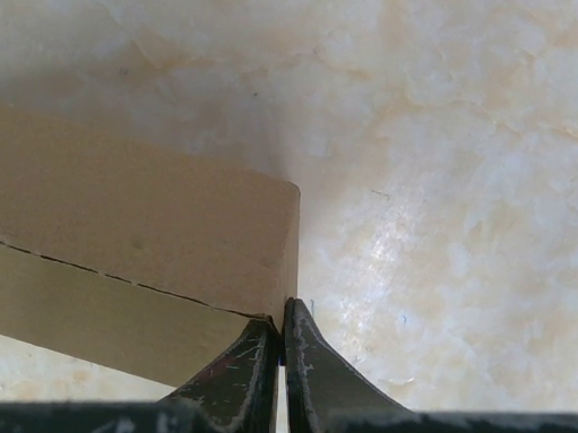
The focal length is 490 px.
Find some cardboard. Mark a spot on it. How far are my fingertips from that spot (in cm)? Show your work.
Where the fingertips would meet: pixel (283, 309), depth ≈ 14.9 cm
Cardboard: pixel (85, 241), depth ≈ 14.0 cm
Forward = object depth - fingertip depth = 14.0 - 14.9 = -0.9 cm
Right of the fingertips ≈ -5.7 cm
Down from the fingertips ≈ -2.1 cm
Distance = √(forward² + right² + down²) = √((-0.9)² + (-5.7)² + (-2.1)²) = 6.1 cm
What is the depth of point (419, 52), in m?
0.308
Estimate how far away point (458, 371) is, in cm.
36.6
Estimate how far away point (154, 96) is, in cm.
32.1
